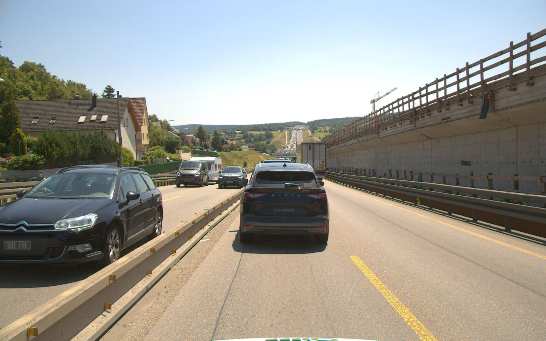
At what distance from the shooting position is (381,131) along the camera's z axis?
124 ft

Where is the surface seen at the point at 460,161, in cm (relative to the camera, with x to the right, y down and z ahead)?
(977, -33, 2449)

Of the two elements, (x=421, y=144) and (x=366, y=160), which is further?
(x=366, y=160)

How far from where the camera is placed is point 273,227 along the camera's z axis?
835 cm

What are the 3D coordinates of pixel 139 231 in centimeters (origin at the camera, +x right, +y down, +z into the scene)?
(-250, 111, 833)

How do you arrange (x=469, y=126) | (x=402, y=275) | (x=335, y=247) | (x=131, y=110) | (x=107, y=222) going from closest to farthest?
(x=402, y=275)
(x=107, y=222)
(x=335, y=247)
(x=469, y=126)
(x=131, y=110)

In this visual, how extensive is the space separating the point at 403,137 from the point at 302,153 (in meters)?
16.0

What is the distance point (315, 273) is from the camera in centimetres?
672

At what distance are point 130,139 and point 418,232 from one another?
67.0 m

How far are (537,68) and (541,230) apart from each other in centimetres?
644

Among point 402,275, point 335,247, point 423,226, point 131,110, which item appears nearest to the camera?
point 402,275

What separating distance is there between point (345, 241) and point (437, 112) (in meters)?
17.3

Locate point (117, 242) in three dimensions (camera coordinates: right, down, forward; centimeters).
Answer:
(-255, 113, 731)

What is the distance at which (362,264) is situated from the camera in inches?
292

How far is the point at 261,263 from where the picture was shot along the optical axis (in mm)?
7429

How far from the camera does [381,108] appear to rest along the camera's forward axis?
36959 millimetres

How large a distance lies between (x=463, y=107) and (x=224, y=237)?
15.7 m

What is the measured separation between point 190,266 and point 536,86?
1384 cm

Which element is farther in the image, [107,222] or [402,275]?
[107,222]

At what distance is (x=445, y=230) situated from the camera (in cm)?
1163

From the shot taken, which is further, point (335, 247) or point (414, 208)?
point (414, 208)

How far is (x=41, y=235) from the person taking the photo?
23.0ft

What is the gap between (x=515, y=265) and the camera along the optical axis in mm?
7327
